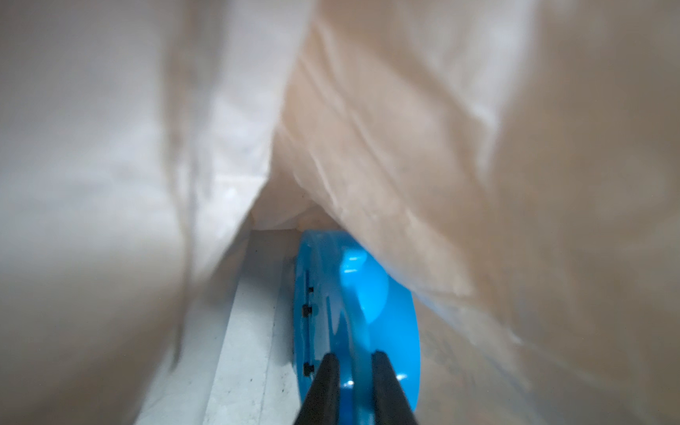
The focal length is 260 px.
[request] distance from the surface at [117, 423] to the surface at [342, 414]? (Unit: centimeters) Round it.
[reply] Estimated: 11 centimeters.
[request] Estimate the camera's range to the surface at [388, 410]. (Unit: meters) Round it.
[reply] I'd say 0.07 meters.
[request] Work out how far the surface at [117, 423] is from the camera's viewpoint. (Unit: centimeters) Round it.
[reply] Maybe 12 centimeters.
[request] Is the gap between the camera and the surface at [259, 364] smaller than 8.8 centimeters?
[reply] no
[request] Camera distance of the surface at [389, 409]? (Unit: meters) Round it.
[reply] It's 0.07 meters away.
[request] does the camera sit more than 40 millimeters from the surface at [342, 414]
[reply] yes
